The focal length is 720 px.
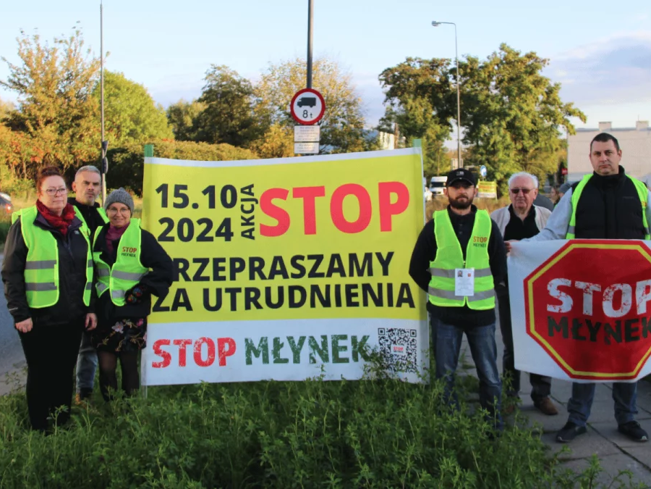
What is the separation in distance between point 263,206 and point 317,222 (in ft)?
1.39

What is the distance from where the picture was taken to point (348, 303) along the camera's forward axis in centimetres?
510

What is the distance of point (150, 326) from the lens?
5.13 metres

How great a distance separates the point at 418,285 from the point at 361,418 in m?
1.49

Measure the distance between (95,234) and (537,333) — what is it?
3075 mm

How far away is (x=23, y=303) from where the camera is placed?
14.5 feet

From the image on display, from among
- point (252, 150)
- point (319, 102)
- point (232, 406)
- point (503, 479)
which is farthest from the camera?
point (252, 150)

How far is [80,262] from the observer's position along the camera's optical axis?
15.4ft

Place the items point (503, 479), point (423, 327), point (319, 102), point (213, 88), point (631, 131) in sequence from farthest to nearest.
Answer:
point (631, 131) → point (213, 88) → point (319, 102) → point (423, 327) → point (503, 479)

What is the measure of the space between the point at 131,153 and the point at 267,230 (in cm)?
4128

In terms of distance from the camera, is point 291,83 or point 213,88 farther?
point 213,88

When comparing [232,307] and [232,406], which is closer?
[232,406]

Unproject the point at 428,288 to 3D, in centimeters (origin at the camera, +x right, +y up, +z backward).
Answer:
(67, -29, -464)

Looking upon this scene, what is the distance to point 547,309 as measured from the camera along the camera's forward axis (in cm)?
479

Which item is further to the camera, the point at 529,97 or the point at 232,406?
the point at 529,97

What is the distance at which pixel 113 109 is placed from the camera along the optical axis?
4717 cm

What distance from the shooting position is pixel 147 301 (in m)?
4.82

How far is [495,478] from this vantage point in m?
3.33

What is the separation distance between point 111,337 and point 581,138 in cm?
7878

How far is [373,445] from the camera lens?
3.42 meters

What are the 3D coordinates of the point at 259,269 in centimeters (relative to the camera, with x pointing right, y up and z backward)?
(-47, -18, -518)

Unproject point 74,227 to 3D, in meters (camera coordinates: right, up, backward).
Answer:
(-1.63, 0.11, -4.71)

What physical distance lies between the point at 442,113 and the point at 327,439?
54.2m
